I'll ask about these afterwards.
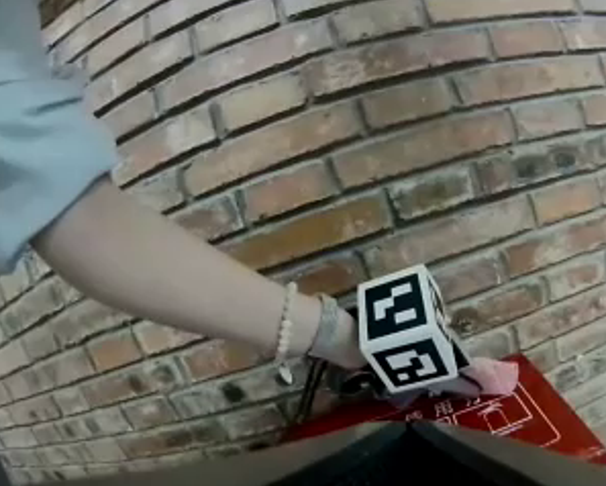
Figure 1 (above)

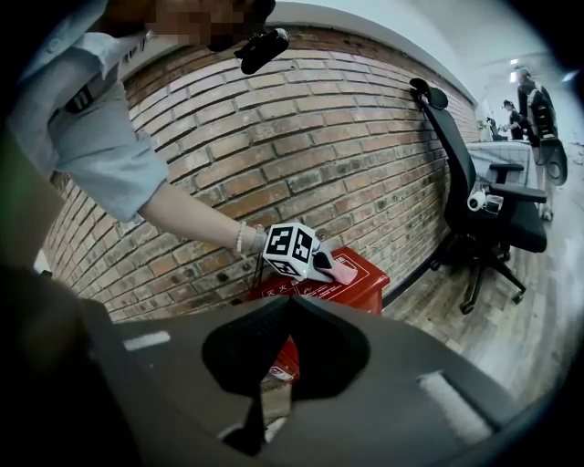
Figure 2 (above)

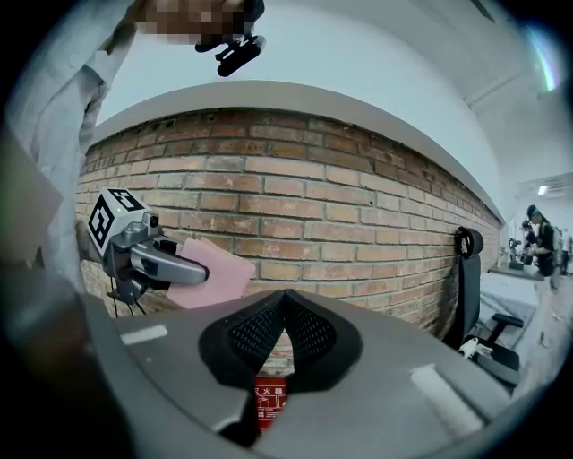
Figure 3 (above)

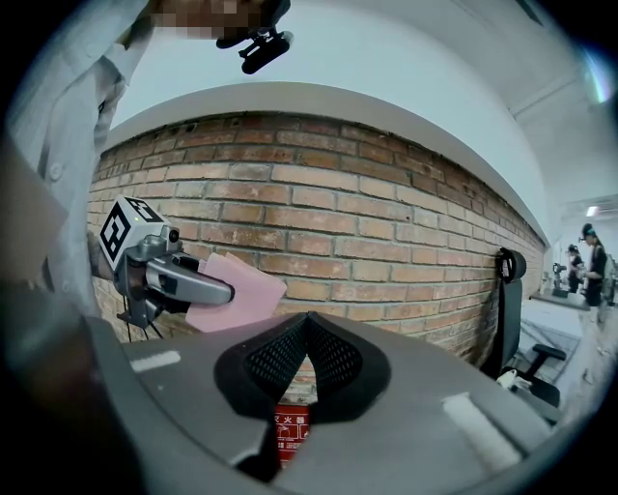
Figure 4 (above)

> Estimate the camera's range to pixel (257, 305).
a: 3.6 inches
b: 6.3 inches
b
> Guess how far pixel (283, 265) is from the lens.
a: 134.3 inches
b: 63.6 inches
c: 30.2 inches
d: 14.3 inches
d
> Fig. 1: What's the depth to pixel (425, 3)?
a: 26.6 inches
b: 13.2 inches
b
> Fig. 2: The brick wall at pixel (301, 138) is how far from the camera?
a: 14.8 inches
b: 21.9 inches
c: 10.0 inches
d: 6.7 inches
a
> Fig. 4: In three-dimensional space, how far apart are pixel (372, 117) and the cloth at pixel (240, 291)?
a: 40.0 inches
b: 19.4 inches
b
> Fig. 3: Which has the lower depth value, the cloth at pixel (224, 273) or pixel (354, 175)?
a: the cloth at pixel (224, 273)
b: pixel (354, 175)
a
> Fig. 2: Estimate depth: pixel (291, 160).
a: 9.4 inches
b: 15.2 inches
b
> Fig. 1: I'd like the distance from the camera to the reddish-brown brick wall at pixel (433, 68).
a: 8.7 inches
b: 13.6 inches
b
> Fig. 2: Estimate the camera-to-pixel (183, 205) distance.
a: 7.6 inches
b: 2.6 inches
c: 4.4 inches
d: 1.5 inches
a
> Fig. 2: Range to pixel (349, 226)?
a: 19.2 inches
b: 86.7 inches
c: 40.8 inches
a
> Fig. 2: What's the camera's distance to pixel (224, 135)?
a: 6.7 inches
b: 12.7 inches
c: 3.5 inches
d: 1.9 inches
b
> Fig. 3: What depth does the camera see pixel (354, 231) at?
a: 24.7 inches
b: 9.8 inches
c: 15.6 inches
c
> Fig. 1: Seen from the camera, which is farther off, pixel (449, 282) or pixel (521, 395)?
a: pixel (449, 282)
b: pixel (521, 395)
a
